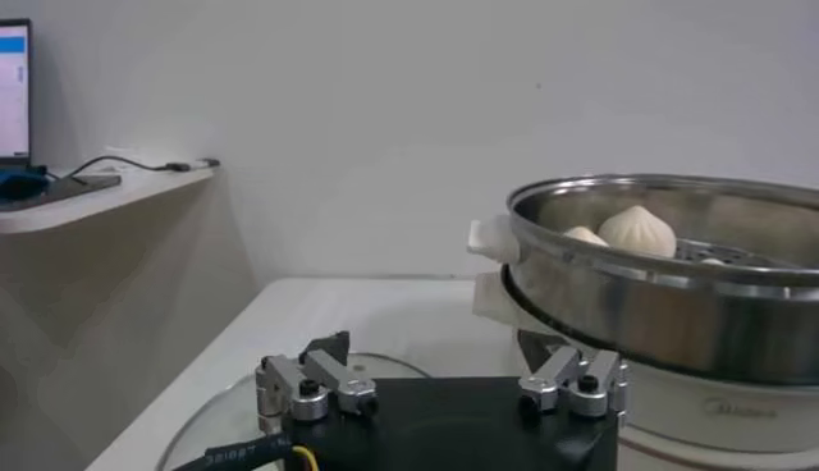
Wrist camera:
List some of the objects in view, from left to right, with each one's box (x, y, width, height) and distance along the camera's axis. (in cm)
white electric cooker: [473, 273, 346, 198]; 27.2 cm
metal steamer pot: [489, 174, 330, 211]; 23.0 cm
white steamed bun: [564, 227, 44, 19]; 36.8 cm
white steamed bun: [599, 206, 78, 51]; 42.0 cm

